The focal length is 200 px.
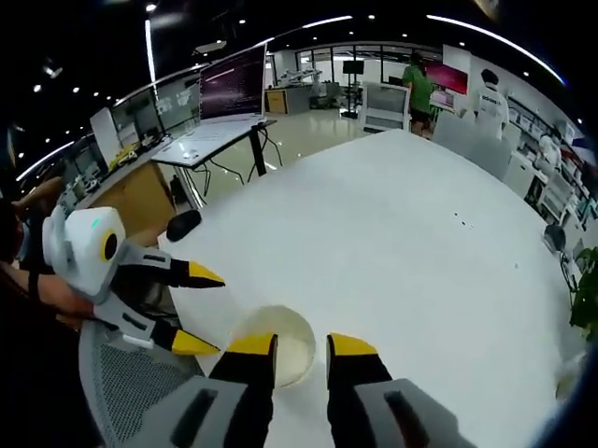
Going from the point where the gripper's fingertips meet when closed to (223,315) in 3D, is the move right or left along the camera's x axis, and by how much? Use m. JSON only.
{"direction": "left", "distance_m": 0.130}

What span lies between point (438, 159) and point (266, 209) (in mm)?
715

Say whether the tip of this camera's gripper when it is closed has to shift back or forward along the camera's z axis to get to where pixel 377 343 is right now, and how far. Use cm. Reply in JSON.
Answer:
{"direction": "forward", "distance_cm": 9.9}

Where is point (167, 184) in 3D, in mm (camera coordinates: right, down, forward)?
(-1360, -541, 1637)

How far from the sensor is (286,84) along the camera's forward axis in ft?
11.931

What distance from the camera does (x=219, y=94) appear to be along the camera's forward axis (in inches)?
18.33

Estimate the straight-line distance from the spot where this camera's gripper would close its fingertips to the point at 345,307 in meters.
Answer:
0.162

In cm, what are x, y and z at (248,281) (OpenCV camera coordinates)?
(-8.7, 7.5, 31.5)

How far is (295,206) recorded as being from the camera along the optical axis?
438 mm

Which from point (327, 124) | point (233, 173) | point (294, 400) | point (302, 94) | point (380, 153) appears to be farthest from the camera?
point (302, 94)

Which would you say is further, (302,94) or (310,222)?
(302,94)

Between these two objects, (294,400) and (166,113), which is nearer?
(294,400)

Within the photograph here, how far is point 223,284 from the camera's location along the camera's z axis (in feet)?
0.703

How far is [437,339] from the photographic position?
21.2cm

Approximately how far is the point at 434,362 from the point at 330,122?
3.658m

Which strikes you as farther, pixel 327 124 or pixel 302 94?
pixel 302 94

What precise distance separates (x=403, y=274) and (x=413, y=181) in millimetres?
337

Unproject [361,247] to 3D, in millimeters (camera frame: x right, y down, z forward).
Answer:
(111, 20, 345)

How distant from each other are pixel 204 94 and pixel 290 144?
209.4cm

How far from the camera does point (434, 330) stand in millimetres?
222

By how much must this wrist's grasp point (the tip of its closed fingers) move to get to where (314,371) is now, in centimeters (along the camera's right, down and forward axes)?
(0.7, 12.0, 8.3)

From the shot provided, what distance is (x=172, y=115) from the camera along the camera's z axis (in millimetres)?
3702

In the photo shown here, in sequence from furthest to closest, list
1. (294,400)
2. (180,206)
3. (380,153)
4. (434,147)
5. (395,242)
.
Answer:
(180,206) > (434,147) > (380,153) > (395,242) > (294,400)

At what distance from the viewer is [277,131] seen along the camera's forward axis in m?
2.932

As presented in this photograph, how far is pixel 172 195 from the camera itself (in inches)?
64.26

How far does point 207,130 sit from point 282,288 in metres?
0.538

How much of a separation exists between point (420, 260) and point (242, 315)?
1.047 ft
